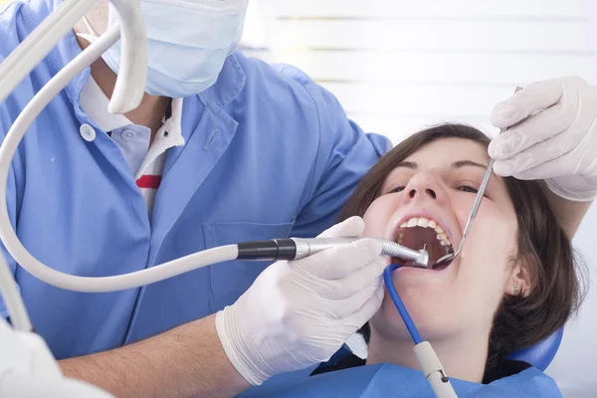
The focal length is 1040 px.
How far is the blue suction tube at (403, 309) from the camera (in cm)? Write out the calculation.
Edge pixels: (389, 265), (415, 344)
True size ≈ 6.6 cm
Size in pixels = √((415 − 389)² + (344 − 265)²) = 83 px
Depth = focal length × true size / size in pixels = 1040 × 6.6 / 83 = 82.7 cm
